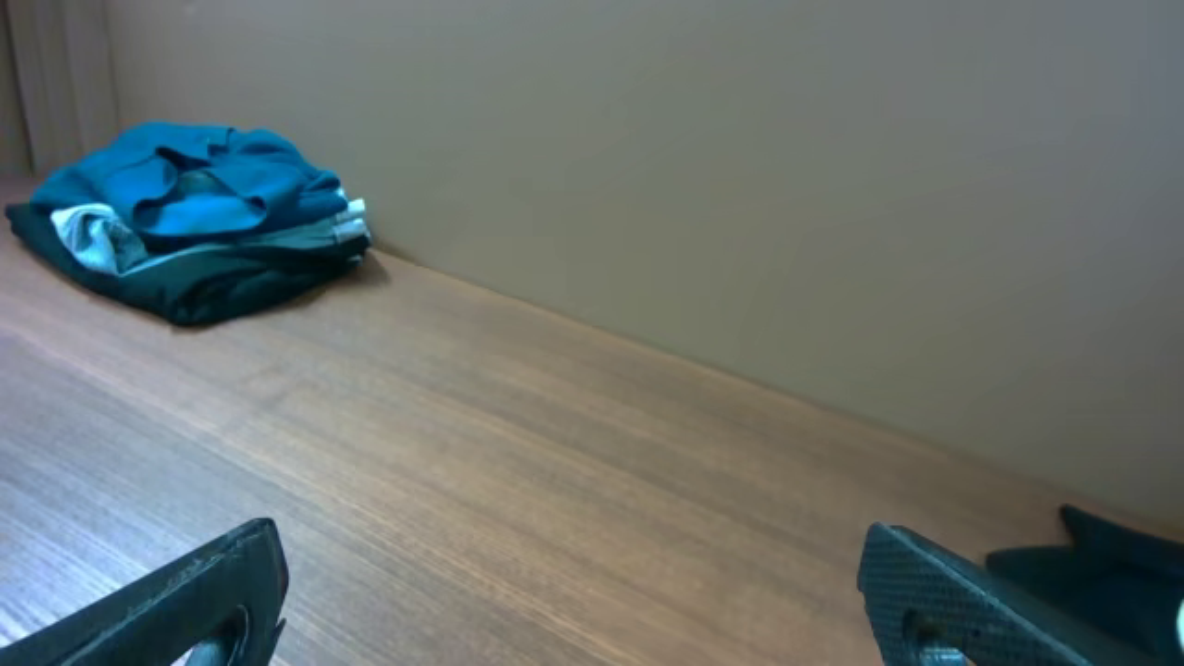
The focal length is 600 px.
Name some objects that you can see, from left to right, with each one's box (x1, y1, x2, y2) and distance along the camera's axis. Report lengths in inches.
black cloth: [6, 204, 370, 326]; 21.1 in
blue folded clothing: [31, 122, 348, 244]; 22.6 in
black cloth: [986, 505, 1184, 666]; 16.6 in

